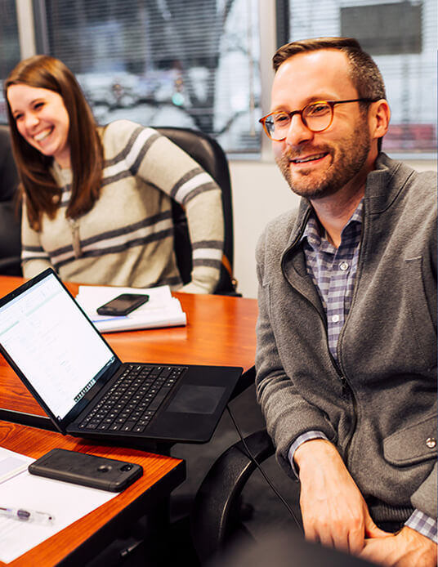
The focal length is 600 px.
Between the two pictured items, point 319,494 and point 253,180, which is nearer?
point 319,494

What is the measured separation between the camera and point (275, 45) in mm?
2891

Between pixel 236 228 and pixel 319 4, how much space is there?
3.65 feet

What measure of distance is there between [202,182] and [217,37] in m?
1.52

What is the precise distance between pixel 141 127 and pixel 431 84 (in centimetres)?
138

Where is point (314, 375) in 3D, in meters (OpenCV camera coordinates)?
(0.17, 0.17, 1.10)

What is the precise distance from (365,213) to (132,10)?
2.64m

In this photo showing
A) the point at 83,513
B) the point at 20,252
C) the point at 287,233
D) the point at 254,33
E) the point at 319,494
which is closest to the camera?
the point at 83,513

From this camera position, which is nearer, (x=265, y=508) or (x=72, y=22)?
(x=265, y=508)

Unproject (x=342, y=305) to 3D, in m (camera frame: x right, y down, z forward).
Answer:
(0.22, 0.04, 1.08)

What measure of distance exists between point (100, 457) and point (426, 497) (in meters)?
0.49

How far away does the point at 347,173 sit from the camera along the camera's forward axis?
3.59 feet

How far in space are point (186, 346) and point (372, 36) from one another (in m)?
1.94

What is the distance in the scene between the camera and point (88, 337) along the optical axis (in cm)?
114

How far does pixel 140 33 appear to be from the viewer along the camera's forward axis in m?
3.21

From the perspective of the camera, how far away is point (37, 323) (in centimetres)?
102

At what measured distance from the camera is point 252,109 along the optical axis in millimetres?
3035

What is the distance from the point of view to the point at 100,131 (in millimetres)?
2043

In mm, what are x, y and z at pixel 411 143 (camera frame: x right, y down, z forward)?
(872, -635, 2730)

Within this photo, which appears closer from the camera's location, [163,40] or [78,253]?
[78,253]

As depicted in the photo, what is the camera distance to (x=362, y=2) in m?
2.63

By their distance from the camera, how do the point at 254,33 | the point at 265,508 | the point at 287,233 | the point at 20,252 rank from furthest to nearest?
the point at 254,33 → the point at 20,252 → the point at 265,508 → the point at 287,233

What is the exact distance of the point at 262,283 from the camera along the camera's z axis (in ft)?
3.95
